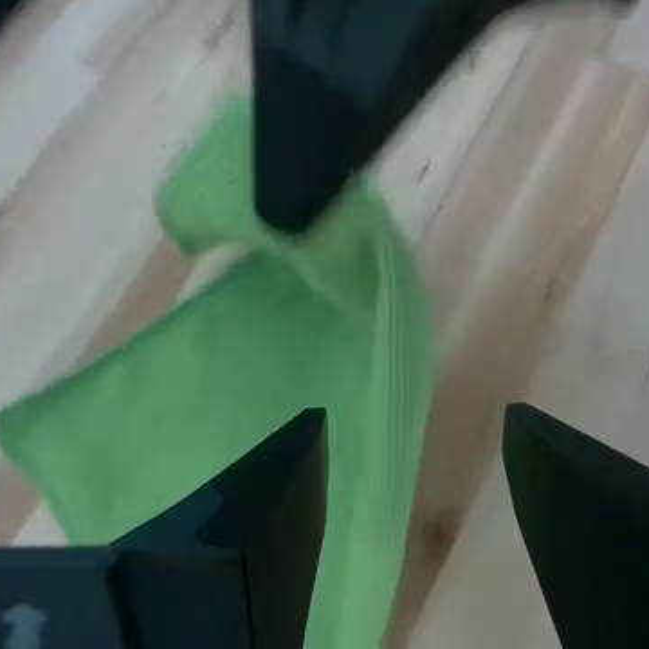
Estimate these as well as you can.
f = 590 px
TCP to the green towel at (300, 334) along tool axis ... 0.165 m
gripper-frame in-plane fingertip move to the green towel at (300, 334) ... 0.039 m to the left, 0.042 m down
